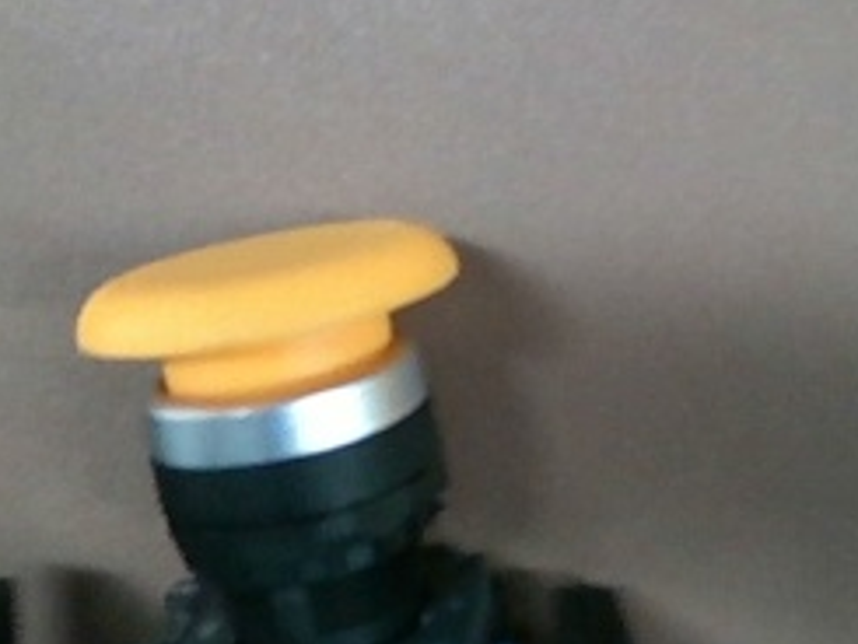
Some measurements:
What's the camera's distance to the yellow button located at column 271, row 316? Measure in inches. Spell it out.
Five inches.
